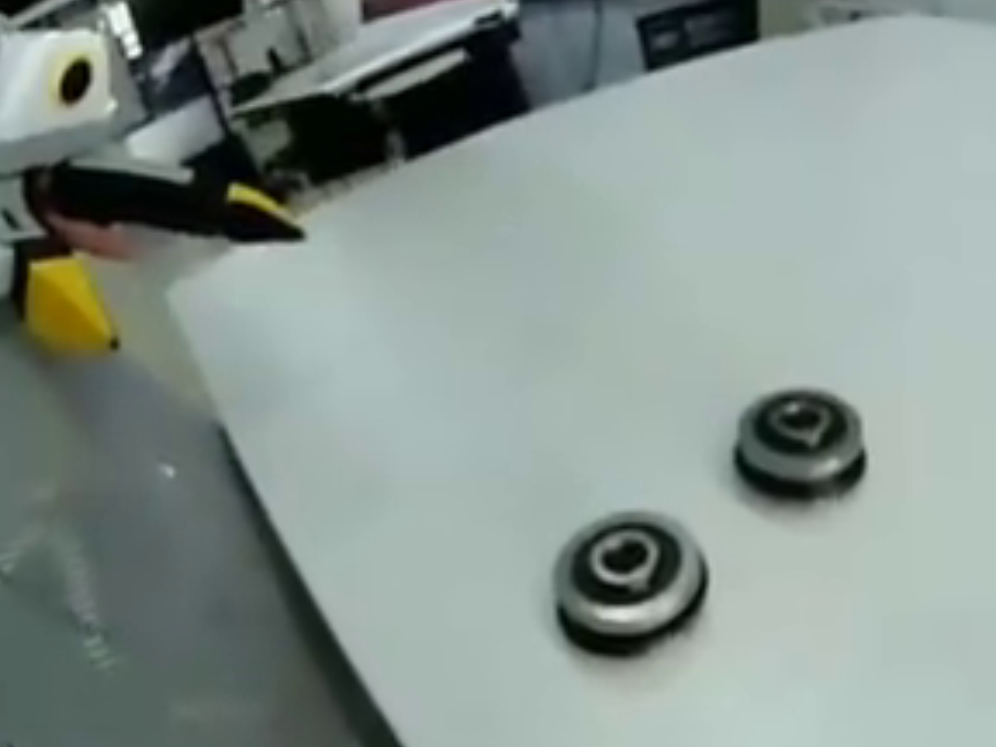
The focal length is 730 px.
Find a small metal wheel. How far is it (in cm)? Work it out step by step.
Location: (634, 568)
Edges: (556, 617), (695, 547)
Span in pixels = √((695 - 556)² + (617 - 547)²) = 156 px
Physical span ≈ 4.3 cm
Distance = focal length · physical span / span in pixels = 730 · 4.3 / 156 = 20.1 cm
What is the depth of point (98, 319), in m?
0.205
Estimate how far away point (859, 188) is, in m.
0.413
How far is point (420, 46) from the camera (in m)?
0.652
